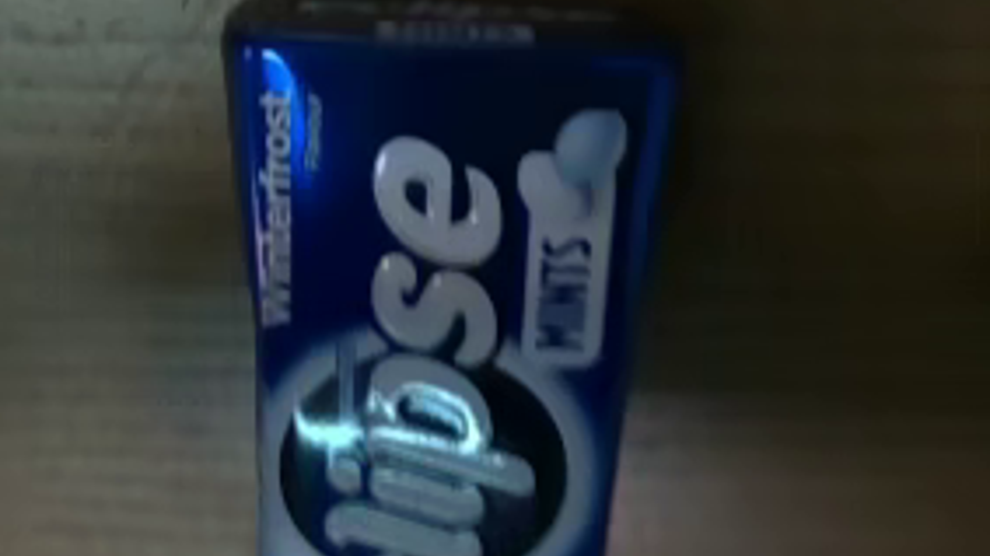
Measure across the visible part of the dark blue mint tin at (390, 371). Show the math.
True size: about 3.2 cm
Endpoints: (259, 364), (626, 385)
Apparent size = sqrt((626 - 259)^2 + (385 - 364)^2) = 368 px
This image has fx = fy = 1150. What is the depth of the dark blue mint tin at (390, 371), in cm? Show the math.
Distance = focal length * true size / apparent size = 1150 * 3.2 / 368 = 10.0 cm
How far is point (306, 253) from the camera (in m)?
0.098
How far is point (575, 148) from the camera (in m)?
0.095
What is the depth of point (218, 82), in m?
0.118
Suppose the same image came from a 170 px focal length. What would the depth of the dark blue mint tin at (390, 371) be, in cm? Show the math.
Distance = focal length * true size / apparent size = 170 * 3.2 / 368 = 1.5 cm
